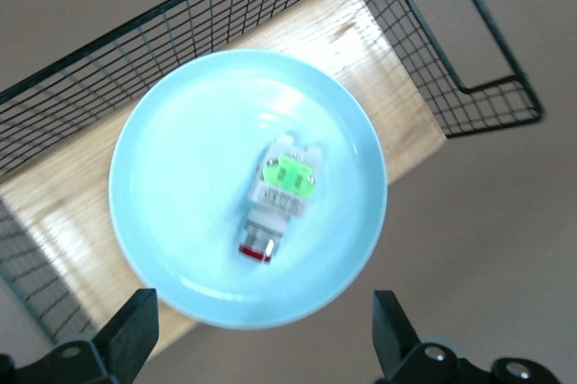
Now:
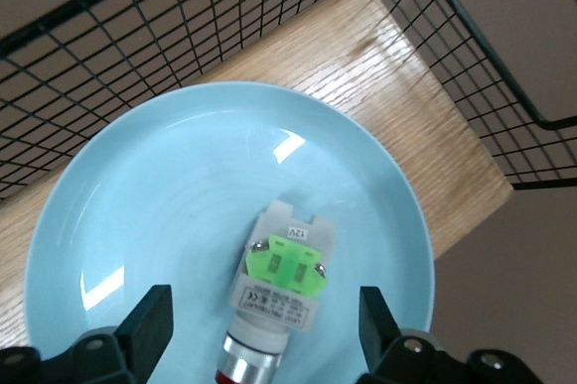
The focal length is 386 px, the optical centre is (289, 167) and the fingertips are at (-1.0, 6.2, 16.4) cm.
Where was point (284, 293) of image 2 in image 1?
[287, 194]
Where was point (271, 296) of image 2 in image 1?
[279, 195]
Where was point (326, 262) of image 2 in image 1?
[315, 176]
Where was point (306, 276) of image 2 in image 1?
[302, 183]
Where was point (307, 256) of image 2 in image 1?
[303, 170]
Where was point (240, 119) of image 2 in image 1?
[256, 77]
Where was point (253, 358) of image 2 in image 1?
[265, 237]
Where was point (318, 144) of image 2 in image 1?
[311, 98]
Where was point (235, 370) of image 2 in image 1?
[254, 244]
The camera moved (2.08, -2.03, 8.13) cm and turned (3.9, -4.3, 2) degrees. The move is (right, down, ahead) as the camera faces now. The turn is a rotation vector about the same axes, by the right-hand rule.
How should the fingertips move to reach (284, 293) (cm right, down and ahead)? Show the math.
In image 1: (287, 194)
Lens distortion: small
Without the rotation = (287, 194) rotated by (-3.9, 4.3, -2) degrees = (318, 220)
Disparity in y = 220 - 293 = -73 px
Pixels from centre = 220 - 167 = 53 px
Depth = (focal length * move down - pixels from centre * move ahead) / disparity = (386 * (-2.03) - 53 * 8.13) / (-73) = (-783.58 - 430.89) / (-73) = -1214.47 / (-73) = 16.6 cm
Right of the camera = (x - centre x) * depth / focal length = (284 - 289) * 16.6 / 386 = -0.2 cm
Down from the camera = (y - centre y) * depth / focal length = (293 - 167) * 16.6 / 386 = 5.4 cm
From the fingertips = (right, down, depth) - fingertips = (-0.2, 5.4, 16.6) - (-1.0, 6.2, 16.4) = (0.8, -0.8, 0.2) cm
If I closed now, would that point be between the fingertips? yes
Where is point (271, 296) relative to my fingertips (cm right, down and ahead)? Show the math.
In image 1: (279, 195)
Lens distortion: small
Without the rotation = (279, 195) rotated by (-3.9, 4.3, -2) degrees = (309, 221)
Disparity in y = 221 - 296 = -75 px
Pixels from centre = 221 - 167 = 54 px
Depth = (focal length * move down - pixels from centre * move ahead) / disparity = (386 * (-2.03) - 54 * 8.13) / (-75) = (-783.58 - 439.02) / (-75) = -1222.6 / (-75) = 16.3 cm
Right of the camera = (x - centre x) * depth / focal length = (271 - 289) * 16.3 / 386 = -0.8 cm
Down from the camera = (y - centre y) * depth / focal length = (296 - 167) * 16.3 / 386 = 5.4 cm
From the fingertips = (right, down, depth) - fingertips = (-0.8, 5.4, 16.3) - (-1.0, 6.2, 16.4) = (0.2, -0.8, -0.1) cm
If I closed now, would that point be between the fingertips? yes
